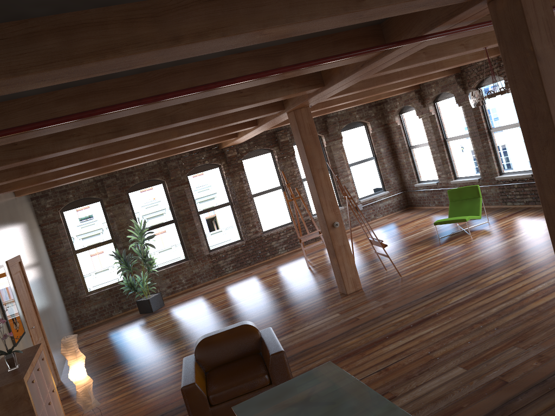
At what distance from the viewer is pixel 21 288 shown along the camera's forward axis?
7119 millimetres

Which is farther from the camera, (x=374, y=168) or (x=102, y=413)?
(x=374, y=168)

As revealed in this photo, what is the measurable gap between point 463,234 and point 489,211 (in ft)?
5.63

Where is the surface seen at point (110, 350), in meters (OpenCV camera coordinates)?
(-2.96, 2.93, 8.52)

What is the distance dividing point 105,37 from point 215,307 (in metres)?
7.53

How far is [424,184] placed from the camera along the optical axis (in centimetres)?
1293

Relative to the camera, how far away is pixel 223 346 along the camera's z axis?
524 centimetres

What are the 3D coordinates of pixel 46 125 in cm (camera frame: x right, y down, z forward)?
(-150, -39, 311)

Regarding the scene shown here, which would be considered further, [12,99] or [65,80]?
[12,99]

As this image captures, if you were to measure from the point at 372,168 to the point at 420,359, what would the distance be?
360 inches

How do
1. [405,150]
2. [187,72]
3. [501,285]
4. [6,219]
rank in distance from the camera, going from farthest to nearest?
1. [405,150]
2. [6,219]
3. [501,285]
4. [187,72]

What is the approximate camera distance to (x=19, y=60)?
7.68ft

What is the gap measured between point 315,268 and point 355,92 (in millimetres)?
3897

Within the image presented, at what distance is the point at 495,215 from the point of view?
10.0m

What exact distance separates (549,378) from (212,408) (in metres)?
3.02

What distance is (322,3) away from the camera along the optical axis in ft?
9.52

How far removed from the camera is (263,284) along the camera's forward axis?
1002 cm

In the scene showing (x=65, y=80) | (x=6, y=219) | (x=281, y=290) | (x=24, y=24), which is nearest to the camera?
(x=24, y=24)

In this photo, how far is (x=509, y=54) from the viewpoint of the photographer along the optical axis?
3649 millimetres

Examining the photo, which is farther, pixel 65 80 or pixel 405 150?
pixel 405 150

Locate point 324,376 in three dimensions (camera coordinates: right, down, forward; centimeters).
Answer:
(39, 157, 397)

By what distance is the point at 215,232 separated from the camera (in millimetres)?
12118

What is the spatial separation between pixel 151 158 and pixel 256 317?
3.89 metres
